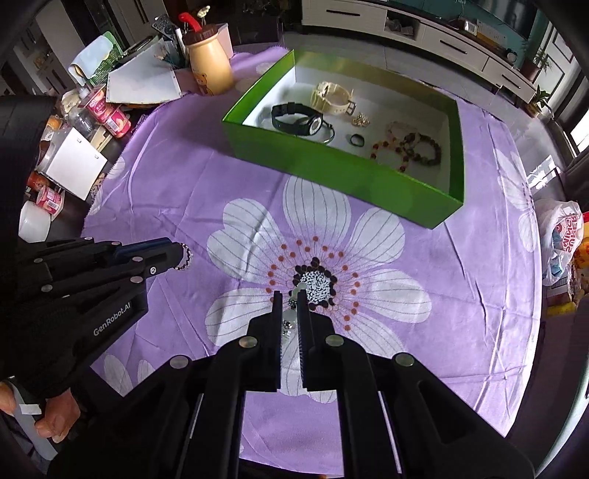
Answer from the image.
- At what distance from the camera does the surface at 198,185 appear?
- 11.0 in
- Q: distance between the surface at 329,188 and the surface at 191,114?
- 11.2 in
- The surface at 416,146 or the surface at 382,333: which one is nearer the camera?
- the surface at 382,333
